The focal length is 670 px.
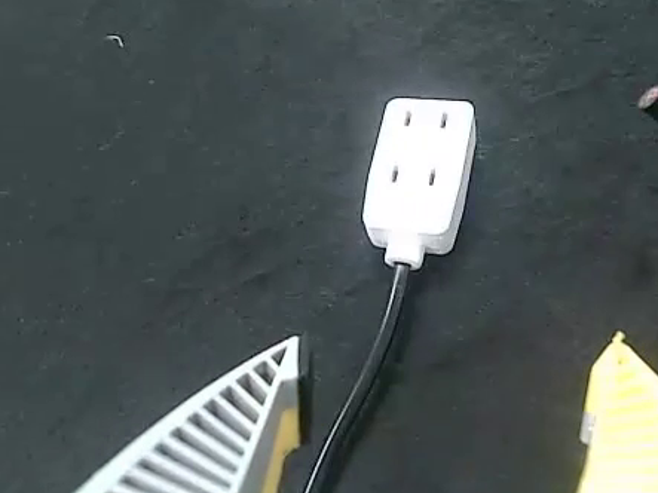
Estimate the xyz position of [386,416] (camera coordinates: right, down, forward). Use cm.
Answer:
(1.7, 4.9, 19.6)

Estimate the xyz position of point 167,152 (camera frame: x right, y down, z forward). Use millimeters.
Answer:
(-61, -36, 256)

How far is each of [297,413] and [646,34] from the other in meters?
0.189

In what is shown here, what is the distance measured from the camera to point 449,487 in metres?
0.184

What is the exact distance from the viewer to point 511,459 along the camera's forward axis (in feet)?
0.601

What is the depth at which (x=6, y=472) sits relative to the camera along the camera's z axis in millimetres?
217

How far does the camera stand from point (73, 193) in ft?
0.847

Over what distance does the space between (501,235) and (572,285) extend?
1.03 inches

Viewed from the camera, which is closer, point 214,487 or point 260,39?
point 214,487

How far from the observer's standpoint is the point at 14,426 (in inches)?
8.78

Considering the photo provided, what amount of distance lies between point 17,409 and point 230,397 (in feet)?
0.491

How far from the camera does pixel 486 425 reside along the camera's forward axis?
18.8 cm

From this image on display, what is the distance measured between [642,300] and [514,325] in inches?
1.42

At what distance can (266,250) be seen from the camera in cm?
22.8

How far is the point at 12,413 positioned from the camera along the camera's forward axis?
225 millimetres

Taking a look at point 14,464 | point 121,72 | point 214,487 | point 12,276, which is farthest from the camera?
point 121,72

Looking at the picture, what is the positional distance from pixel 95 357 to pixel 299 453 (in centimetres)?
7.8

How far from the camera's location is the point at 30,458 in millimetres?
217

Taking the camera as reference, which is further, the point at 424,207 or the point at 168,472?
the point at 424,207

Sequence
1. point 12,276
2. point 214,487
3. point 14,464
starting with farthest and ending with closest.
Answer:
point 12,276, point 14,464, point 214,487

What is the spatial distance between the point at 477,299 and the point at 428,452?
0.154ft

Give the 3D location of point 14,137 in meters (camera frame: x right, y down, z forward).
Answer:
(-0.128, -0.044, 0.278)

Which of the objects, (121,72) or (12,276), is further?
(121,72)
